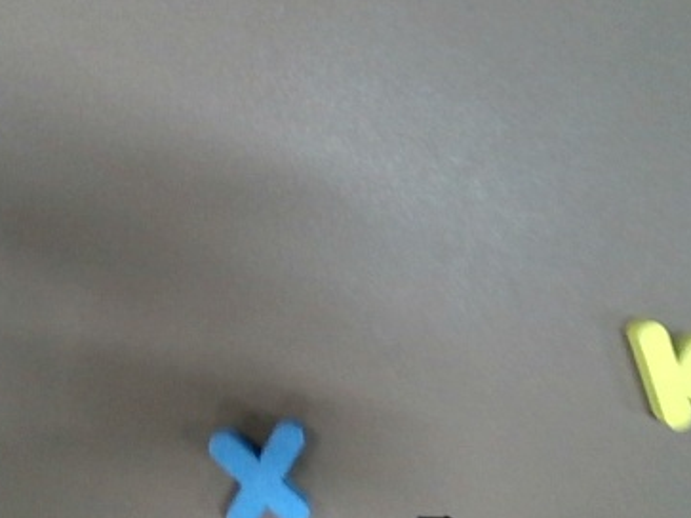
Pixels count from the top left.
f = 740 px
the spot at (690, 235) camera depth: 9.3 inches
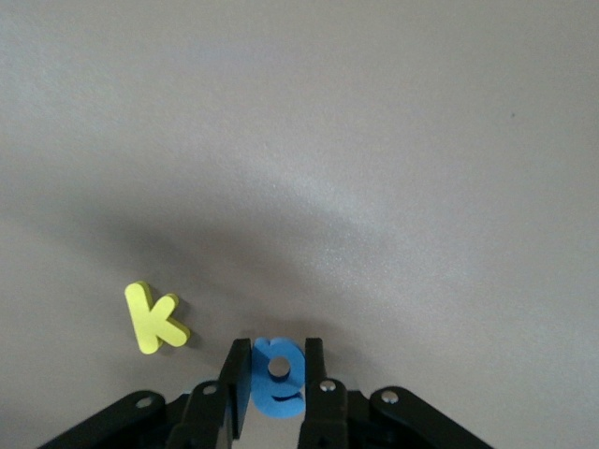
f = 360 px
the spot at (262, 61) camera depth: 6.9 inches
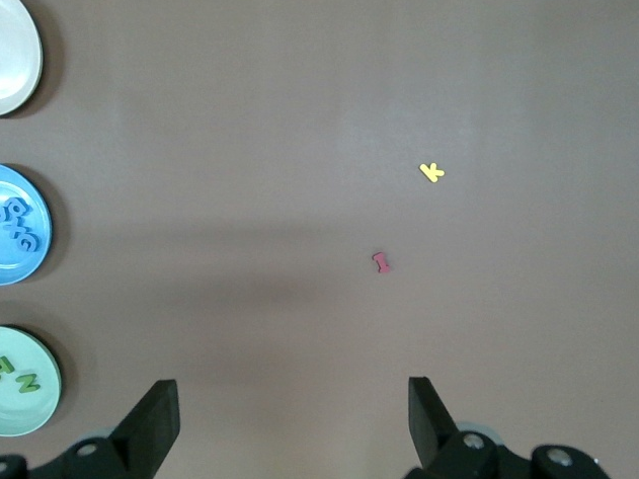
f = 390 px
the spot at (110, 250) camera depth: 25.4 inches
